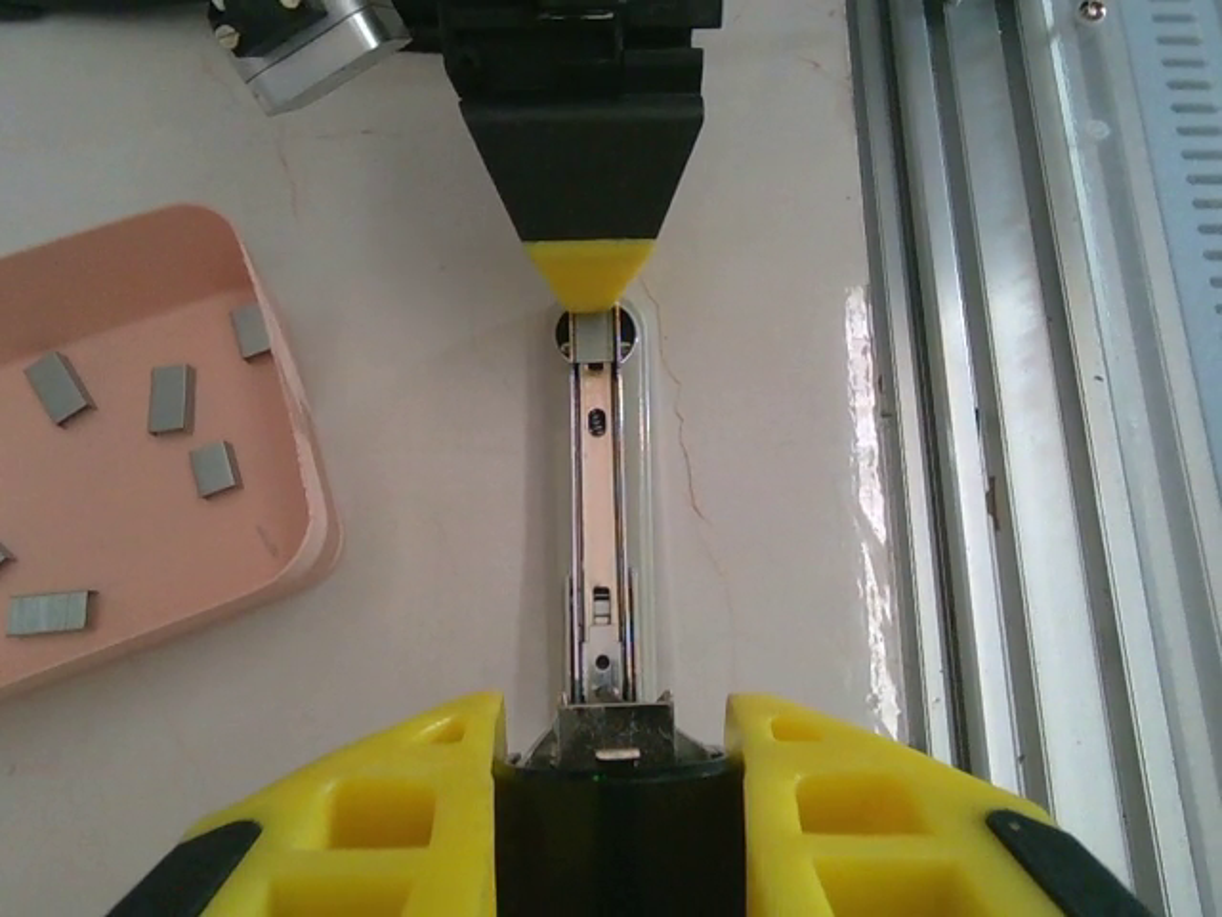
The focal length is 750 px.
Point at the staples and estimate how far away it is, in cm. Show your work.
Pixel: (174, 400)
Endpoints: (170, 365), (170, 432)
Apparent size = 432 - 365 = 67 px
True size ~ 2.4 cm
Distance = focal length * true size / apparent size = 750 * 2.4 / 67 = 26.9 cm
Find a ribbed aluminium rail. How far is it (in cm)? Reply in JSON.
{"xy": [955, 383], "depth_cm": 26.5}
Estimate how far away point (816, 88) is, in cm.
29.8
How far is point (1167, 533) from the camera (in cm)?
24.8
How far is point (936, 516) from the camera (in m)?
0.254
